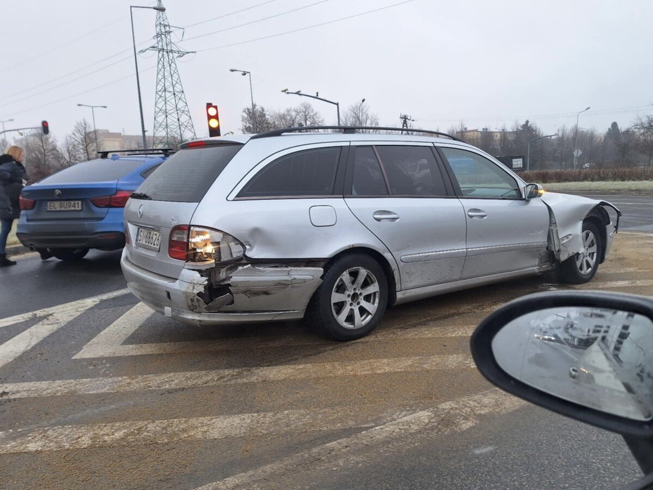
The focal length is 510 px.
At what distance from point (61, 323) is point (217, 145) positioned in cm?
245

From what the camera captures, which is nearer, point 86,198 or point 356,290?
point 356,290

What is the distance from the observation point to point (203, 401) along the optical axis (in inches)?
129

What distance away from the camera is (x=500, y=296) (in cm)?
550

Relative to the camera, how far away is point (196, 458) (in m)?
2.63

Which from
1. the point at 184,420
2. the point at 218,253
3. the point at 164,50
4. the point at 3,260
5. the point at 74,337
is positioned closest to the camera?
the point at 184,420

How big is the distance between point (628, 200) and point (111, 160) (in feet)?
65.7

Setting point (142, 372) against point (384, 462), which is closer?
point (384, 462)

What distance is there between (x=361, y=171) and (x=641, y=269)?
4.48 meters

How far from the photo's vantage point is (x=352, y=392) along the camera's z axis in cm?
333

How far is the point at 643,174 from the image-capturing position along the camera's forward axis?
35.2 m

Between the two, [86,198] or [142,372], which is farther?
[86,198]

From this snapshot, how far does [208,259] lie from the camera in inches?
141

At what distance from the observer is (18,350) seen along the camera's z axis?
4297 millimetres

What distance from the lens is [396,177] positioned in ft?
14.8

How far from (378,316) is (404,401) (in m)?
1.18

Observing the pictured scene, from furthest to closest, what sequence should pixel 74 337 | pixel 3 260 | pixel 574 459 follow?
pixel 3 260 → pixel 74 337 → pixel 574 459

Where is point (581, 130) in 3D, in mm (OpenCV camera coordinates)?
(37831, -16980, 75688)

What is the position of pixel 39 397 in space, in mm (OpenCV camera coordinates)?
(-1905, 1014, 3393)

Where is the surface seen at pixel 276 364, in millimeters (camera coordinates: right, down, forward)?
(-376, 898, 3840)

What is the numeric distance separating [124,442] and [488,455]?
1.94m

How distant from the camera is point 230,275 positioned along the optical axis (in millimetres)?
3623

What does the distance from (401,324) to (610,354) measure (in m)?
3.49
